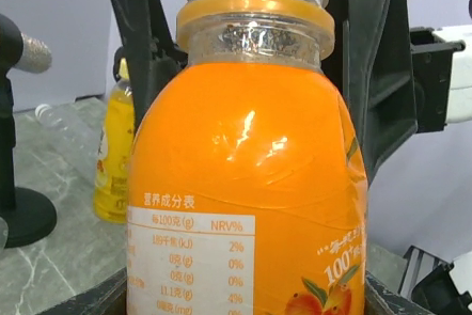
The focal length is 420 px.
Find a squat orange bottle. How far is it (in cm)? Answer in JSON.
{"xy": [247, 182], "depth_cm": 8.2}
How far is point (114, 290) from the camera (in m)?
0.11
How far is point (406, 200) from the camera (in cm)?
72.9
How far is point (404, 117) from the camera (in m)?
0.19
